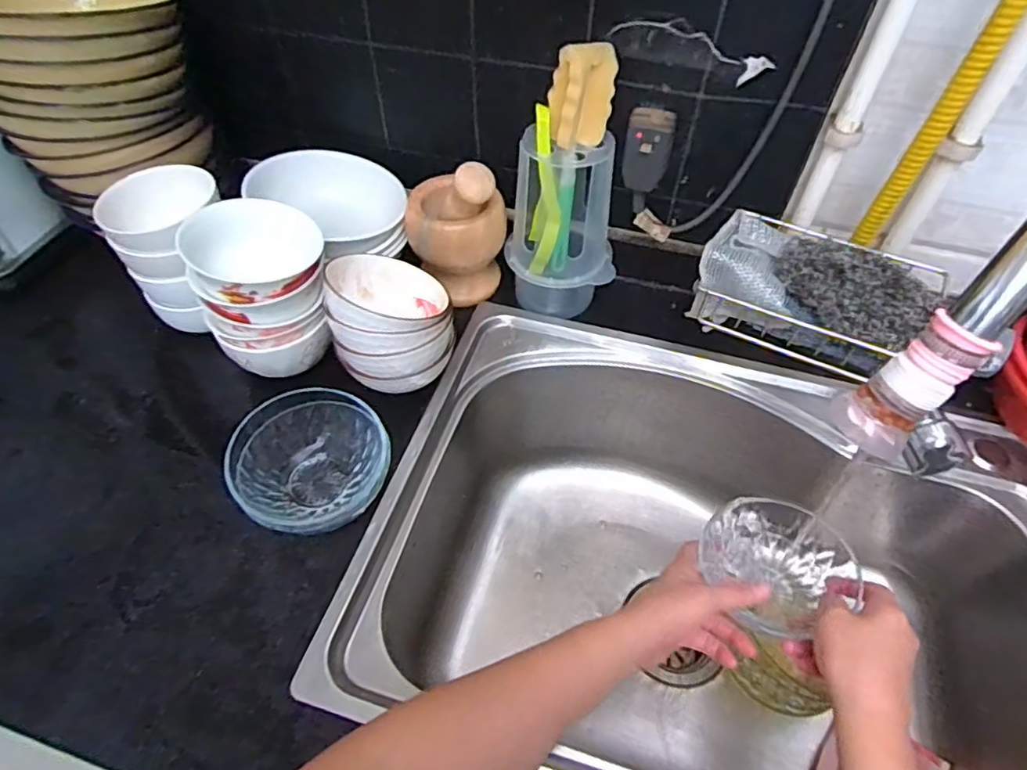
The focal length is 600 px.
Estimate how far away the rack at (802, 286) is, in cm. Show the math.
Opposite edges: (699, 260), (922, 326)
True size ~ 19.0 cm
Size in pixels = sqrt((922 - 699)**2 + (326 - 260)**2) = 233 px
Depth = focal length * true size / size in pixels = 600 * 19.0 / 233 = 48.9 cm
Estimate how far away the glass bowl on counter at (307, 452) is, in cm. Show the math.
Opposite edges: (223, 460), (390, 460)
True size ~ 14.0 cm
Size in pixels = 390 - 223 = 167 px
Depth = focal length * true size / size in pixels = 600 * 14.0 / 167 = 50.3 cm
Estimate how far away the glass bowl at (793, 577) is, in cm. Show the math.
Opposite edges: (699, 569), (860, 569)
True size ~ 13.8 cm
Size in pixels = 860 - 699 = 161 px
Depth = focal length * true size / size in pixels = 600 * 13.8 / 161 = 51.4 cm
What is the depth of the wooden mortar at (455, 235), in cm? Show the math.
Opposite edges: (463, 162), (463, 307)
True size ~ 15.4 cm
Size in pixels = 307 - 162 = 145 px
Depth = focal length * true size / size in pixels = 600 * 15.4 / 145 = 63.7 cm
